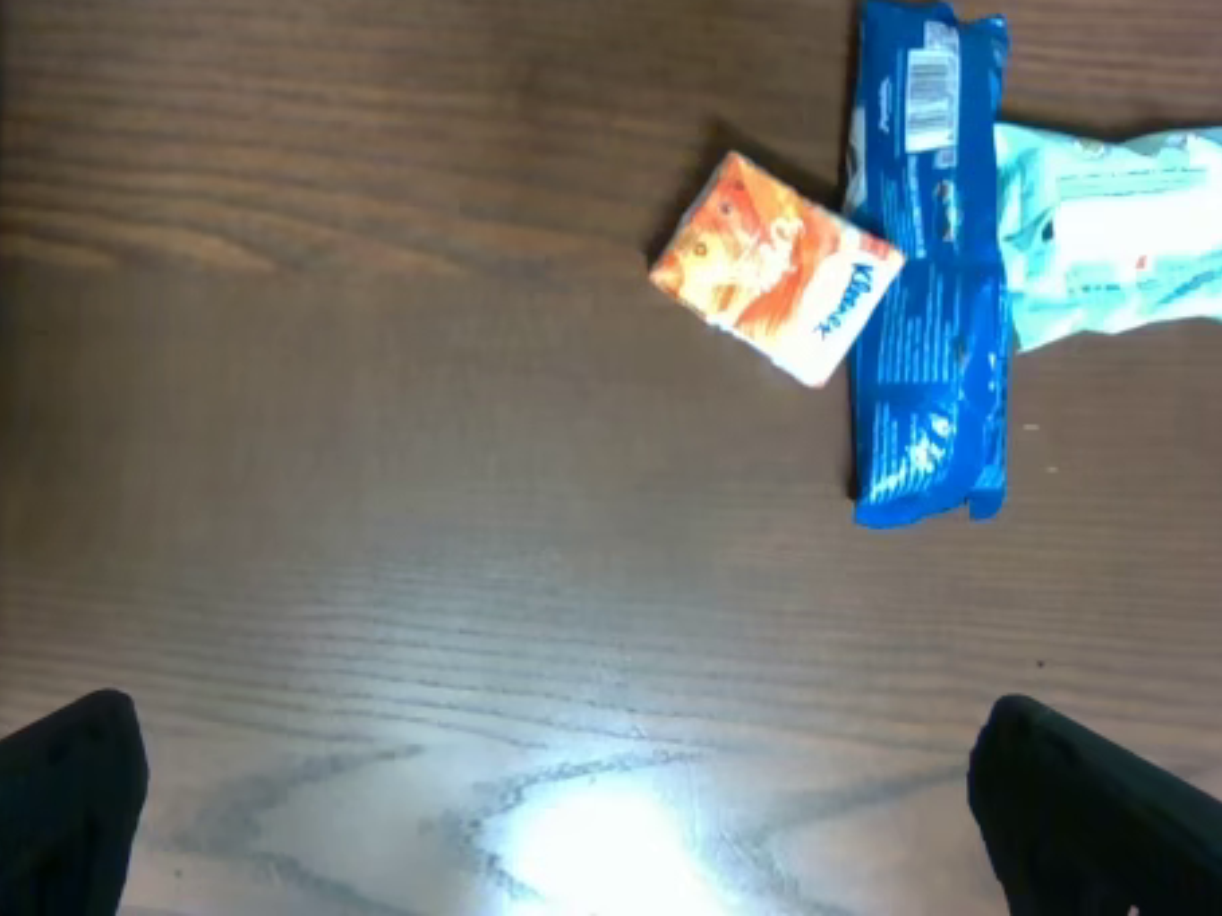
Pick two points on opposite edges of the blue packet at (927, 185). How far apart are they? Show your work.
Actual span ≈ 18.0 cm
Endpoints: (927, 6), (927, 514)
Span in pixels = 514 - 6 = 508 px
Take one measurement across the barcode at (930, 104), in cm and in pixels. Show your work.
Actual span ≈ 3.4 cm
Endpoints: (928, 150), (933, 53)
Span in pixels = sqrt((933 - 928)^2 + (150 - 53)^2) = 97 px
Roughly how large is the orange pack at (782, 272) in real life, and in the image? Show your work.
Actual span ≈ 7.5 cm
Endpoints: (687, 212), (864, 324)
Span in pixels = sqrt((864 - 687)^2 + (324 - 212)^2) = 209 px
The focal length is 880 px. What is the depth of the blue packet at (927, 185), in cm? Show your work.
Distance from the camera = focal length * actual span / span in pixels = 880 * 18.0 / 508 = 31.2 cm
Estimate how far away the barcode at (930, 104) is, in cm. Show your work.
Distance from the camera = focal length * actual span / span in pixels = 880 * 3.4 / 97 = 30.8 cm
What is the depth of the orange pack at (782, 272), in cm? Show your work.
Distance from the camera = focal length * actual span / span in pixels = 880 * 7.5 / 209 = 31.6 cm
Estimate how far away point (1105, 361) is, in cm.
32.8
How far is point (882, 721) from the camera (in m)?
0.332
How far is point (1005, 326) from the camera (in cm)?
29.4
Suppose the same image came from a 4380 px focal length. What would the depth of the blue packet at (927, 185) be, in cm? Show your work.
Distance from the camera = focal length * actual span / span in pixels = 4380 * 18.0 / 508 = 155.2 cm
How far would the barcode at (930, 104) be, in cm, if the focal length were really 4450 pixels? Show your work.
Distance from the camera = focal length * actual span / span in pixels = 4450 * 3.4 / 97 = 156.0 cm
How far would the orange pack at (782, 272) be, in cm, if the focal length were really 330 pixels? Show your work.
Distance from the camera = focal length * actual span / span in pixels = 330 * 7.5 / 209 = 11.8 cm
